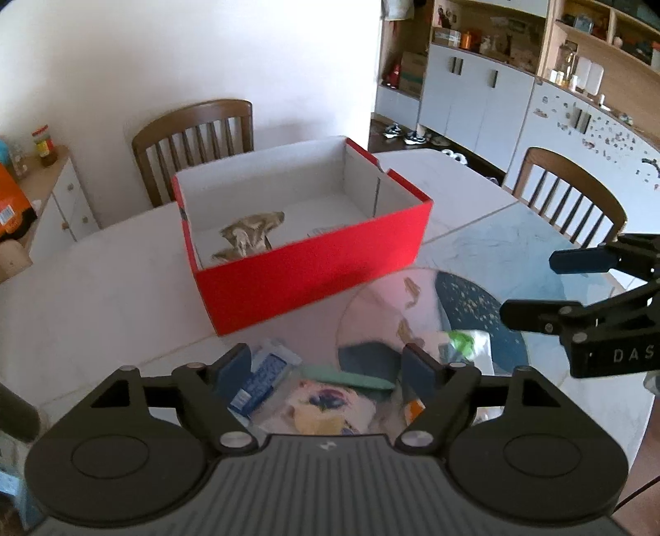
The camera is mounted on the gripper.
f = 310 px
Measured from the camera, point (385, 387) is 29.3 centimetres away.
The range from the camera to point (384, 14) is 213.2 centimetres.
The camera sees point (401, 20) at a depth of 219.2 centimetres.
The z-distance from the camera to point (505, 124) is 178.5 centimetres.
